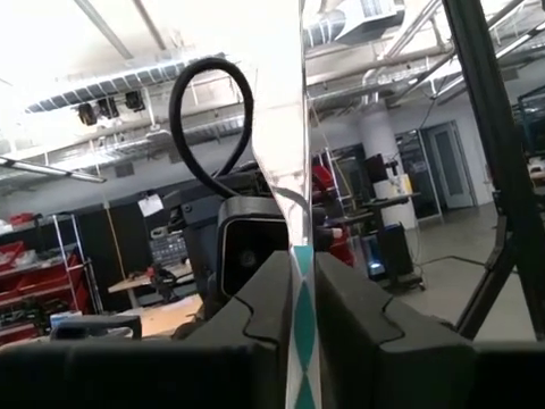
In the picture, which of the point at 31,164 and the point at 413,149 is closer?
the point at 31,164

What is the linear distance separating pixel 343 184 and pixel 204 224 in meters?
4.142

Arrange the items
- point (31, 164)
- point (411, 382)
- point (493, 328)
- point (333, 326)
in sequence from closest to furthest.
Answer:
point (411, 382), point (333, 326), point (493, 328), point (31, 164)

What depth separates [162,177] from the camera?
4.779 metres

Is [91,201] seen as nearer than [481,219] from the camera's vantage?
Yes

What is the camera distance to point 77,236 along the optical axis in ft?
14.147

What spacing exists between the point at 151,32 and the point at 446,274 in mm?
3859

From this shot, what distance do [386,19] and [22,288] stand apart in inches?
187.51

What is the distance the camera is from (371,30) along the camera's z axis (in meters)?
3.714

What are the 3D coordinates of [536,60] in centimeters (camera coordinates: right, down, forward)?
(367.8, -200.2, 510.8)

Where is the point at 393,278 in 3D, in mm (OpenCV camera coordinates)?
(1262, 778, 3835)

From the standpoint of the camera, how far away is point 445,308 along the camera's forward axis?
3.075 meters

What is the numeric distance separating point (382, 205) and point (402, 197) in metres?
0.232

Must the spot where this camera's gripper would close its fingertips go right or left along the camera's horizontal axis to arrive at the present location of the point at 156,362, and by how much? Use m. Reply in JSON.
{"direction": "left", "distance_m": 0.020}

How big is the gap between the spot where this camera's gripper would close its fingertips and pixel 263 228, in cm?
7.5

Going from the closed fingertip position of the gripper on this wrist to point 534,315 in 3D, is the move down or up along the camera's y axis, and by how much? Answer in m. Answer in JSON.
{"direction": "down", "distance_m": 0.131}

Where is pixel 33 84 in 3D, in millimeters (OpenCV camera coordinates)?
(-2301, -1153, 3493)

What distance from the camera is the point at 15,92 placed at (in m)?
3.471

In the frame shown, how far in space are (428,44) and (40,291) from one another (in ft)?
17.967

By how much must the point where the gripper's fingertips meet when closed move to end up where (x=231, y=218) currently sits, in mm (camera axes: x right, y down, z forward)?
(-30, -13, 70)

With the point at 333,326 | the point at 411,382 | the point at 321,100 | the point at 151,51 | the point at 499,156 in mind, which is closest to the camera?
the point at 411,382

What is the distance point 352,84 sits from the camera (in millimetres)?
4964

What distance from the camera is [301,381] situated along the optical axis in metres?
0.089

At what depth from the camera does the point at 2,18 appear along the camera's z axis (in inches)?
110.66

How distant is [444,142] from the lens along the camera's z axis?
5399 millimetres

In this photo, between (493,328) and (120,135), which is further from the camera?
(120,135)

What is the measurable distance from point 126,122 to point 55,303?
219.3 cm
